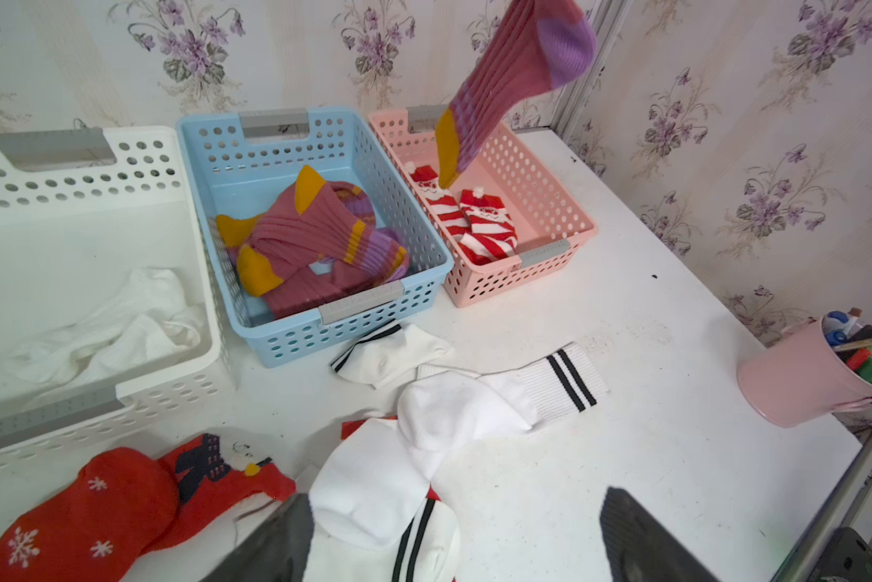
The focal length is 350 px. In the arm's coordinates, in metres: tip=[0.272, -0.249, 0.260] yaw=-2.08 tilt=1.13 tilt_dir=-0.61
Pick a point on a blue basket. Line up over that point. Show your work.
Blue basket: at (341, 333)
Spot straight below the gripper: (396, 566)
Offset right in the image ≈ -0.076 m
Offset up in the image ≈ 0.185 m
Image right, in the arm's axes = (cos(yaw), sin(yaw)) = (cos(-2.08), sin(-2.08)) = (-0.487, -0.873)
Image up, in the arm's axes = (-sin(yaw), cos(yaw)) = (0.873, -0.487)
Move = offset right × image right + offset up × image up = -0.076 × (-0.487, -0.873) + 0.185 × (0.873, -0.487) = (0.199, -0.024) m
New position = tip + move = (0.272, -0.249) + (0.199, -0.024) = (0.471, -0.273) m
Length of the move = √(0.199² + (-0.024)²) = 0.200 m
Lined up before the move (within 0.02 m)? 0.200 ≥ 0.02, so no
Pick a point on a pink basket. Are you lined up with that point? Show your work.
Pink basket: at (507, 283)
Spot straight below the gripper: (396, 566)
Offset right in the image ≈ 0.113 m
Offset up in the image ≈ 0.284 m
Image right, in the arm's axes = (cos(yaw), sin(yaw)) = (cos(-2.08), sin(-2.08)) = (-0.487, -0.873)
Image up, in the arm's axes = (-sin(yaw), cos(yaw)) = (0.873, -0.487)
Move = offset right × image right + offset up × image up = 0.113 × (-0.487, -0.873) + 0.284 × (0.873, -0.487) = (0.193, -0.237) m
New position = tip + move = (0.272, -0.249) + (0.193, -0.237) = (0.465, -0.486) m
Length of the move = √(0.193² + (-0.237)²) = 0.306 m
Lined up (within 0.02 m)? 0.306 ≥ 0.02, so no
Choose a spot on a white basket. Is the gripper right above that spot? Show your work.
White basket: at (153, 403)
Spot straight below the gripper: (396, 566)
Offset right in the image ≈ -0.201 m
Offset up in the image ≈ 0.096 m
Image right, in the arm's axes = (cos(yaw), sin(yaw)) = (cos(-2.08), sin(-2.08)) = (-0.487, -0.873)
Image up, in the arm's axes = (-sin(yaw), cos(yaw)) = (0.873, -0.487)
Move = offset right × image right + offset up × image up = -0.201 × (-0.487, -0.873) + 0.096 × (0.873, -0.487) = (0.182, 0.129) m
New position = tip + move = (0.272, -0.249) + (0.182, 0.129) = (0.454, -0.120) m
Length of the move = √(0.182² + 0.129²) = 0.223 m
Lined up (within 0.02 m)? 0.223 ≥ 0.02, so no
